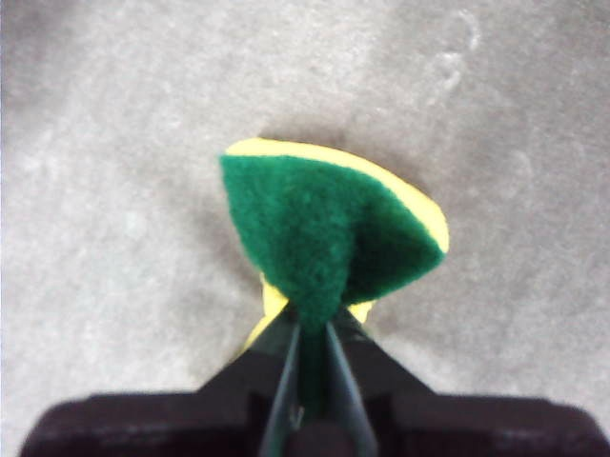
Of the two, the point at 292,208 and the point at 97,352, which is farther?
the point at 97,352

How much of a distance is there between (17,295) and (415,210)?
136mm

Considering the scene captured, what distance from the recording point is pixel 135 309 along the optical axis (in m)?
0.146

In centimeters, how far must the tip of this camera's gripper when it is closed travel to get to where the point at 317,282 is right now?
1.9

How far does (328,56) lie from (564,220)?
0.294ft

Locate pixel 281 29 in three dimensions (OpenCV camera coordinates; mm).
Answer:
(-10, -61, 133)

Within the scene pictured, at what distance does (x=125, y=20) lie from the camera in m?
0.136

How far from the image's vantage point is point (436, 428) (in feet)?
0.177

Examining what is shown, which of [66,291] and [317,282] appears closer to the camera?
[317,282]

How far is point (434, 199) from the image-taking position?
0.137m

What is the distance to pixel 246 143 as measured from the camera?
0.445 feet

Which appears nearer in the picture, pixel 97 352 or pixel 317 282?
pixel 317 282

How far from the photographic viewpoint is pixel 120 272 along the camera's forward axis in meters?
0.145

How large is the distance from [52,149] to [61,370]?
0.076 m

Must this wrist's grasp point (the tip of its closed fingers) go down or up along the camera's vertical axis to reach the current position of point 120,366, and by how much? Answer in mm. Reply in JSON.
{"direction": "down", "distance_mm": 22}

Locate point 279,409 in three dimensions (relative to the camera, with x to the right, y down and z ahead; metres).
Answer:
(-0.006, 0.035, 0.081)

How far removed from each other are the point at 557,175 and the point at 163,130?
12.5 cm

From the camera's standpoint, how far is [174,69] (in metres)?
0.136

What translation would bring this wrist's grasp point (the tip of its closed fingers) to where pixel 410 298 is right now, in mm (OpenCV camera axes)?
(32, -3, 7)

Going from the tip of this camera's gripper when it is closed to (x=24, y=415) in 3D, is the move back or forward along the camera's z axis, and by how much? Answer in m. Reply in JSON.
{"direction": "forward", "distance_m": 0.019}

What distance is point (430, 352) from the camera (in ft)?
0.466

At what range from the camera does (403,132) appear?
13.5 centimetres

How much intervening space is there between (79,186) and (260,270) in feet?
0.222

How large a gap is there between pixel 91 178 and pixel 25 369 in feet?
0.236

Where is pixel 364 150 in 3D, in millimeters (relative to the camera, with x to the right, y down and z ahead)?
(16, -24, 136)
